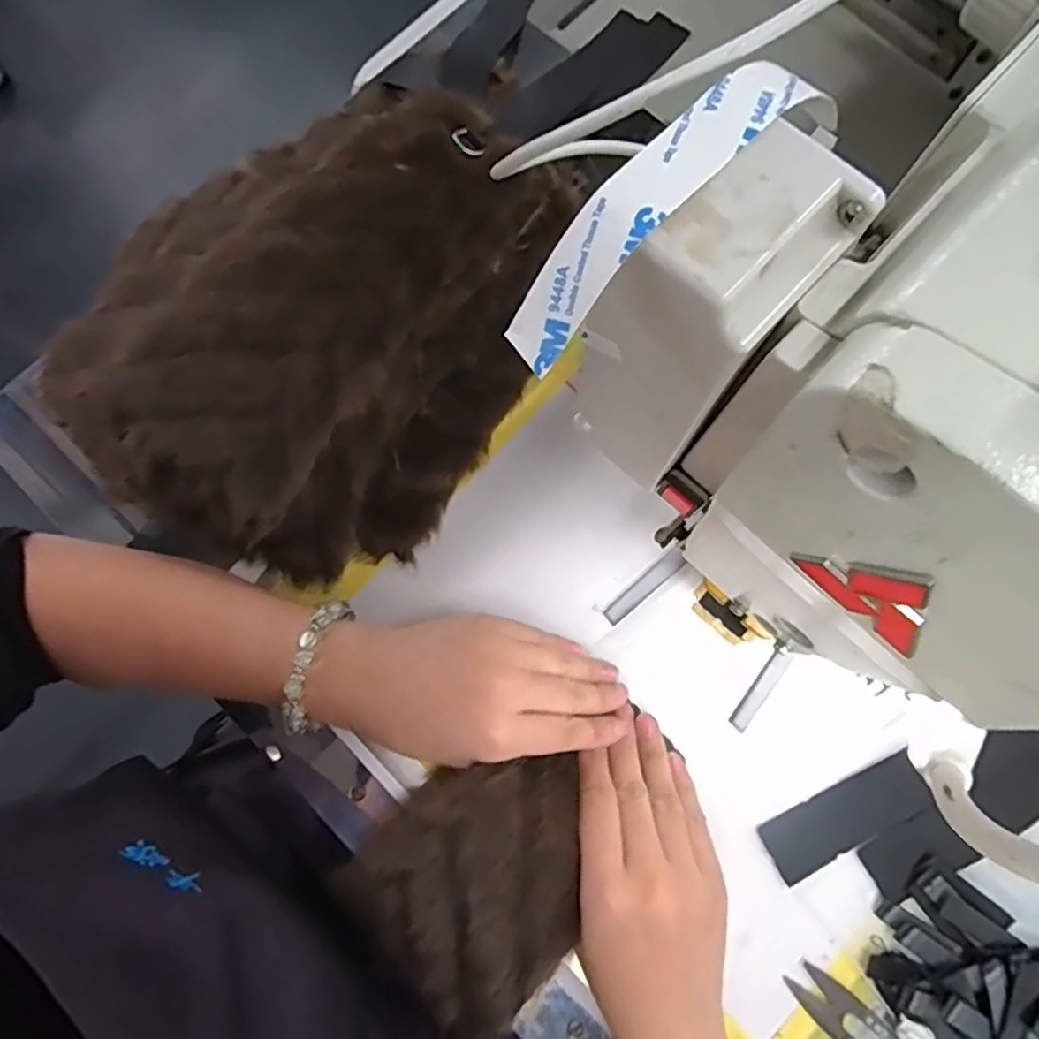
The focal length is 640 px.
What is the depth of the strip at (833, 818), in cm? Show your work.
Edges: (771, 857), (916, 773)
Physical span ≈ 8.8 cm
Span in the image = sqrt((916 - 771)^2 + (857 - 773)^2) = 168 px
Depth = focal length * physical span / span in the image = 640 * 8.8 / 168 = 33.5 cm
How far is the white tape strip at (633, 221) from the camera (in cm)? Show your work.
Edges: (505, 336), (806, 81)
Physical span ≈ 9.1 cm
Span in the image = sqrt((806 - 505)^2 + (336 - 81)^2) = 394 px
Depth = focal length * physical span / span in the image = 640 * 9.1 / 394 = 14.8 cm
